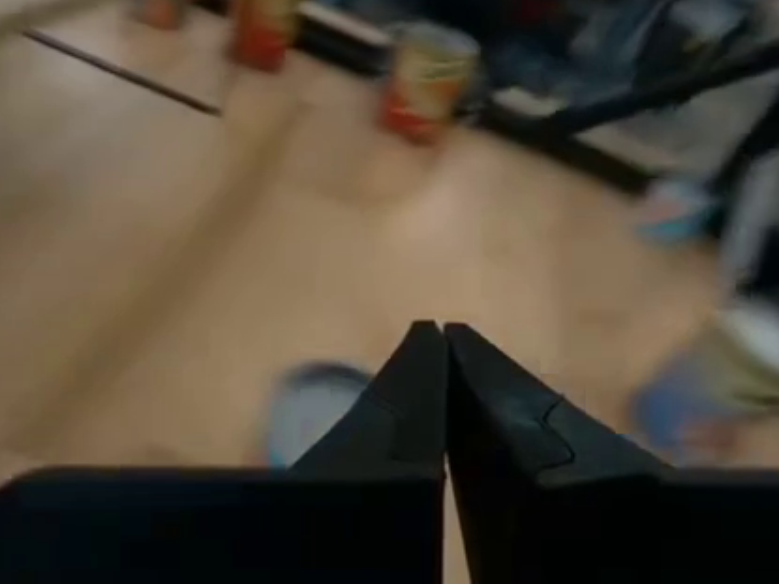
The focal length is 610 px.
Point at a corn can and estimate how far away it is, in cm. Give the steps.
Location: (154, 14)
Endpoints: (130, 6), (186, 6)
Span in the image = 186 - 130 = 56 px
True span ≈ 5.3 cm
Depth = focal length × true span / span in the image = 610 × 5.3 / 56 = 57.7 cm
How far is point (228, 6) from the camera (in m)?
0.689
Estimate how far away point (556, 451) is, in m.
0.062
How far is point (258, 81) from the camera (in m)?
0.586
